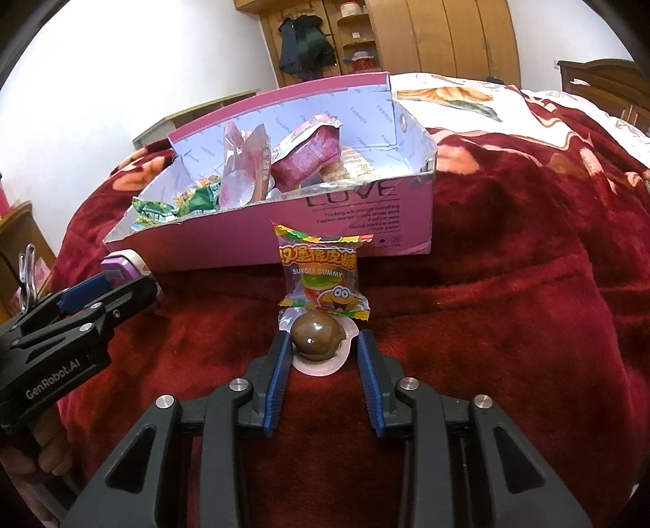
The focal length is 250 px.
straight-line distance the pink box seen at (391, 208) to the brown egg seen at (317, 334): 70 millimetres
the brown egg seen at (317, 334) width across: 25 millimetres
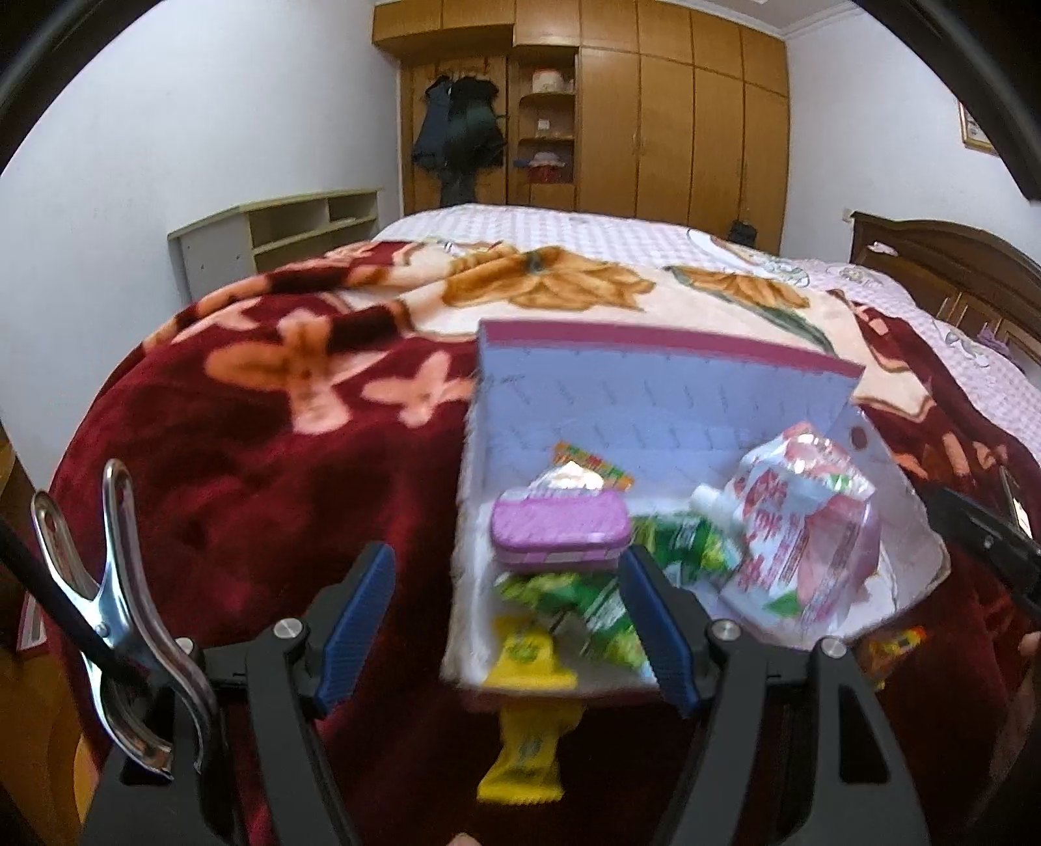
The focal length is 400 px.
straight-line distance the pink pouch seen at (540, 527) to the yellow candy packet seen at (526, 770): 100 millimetres
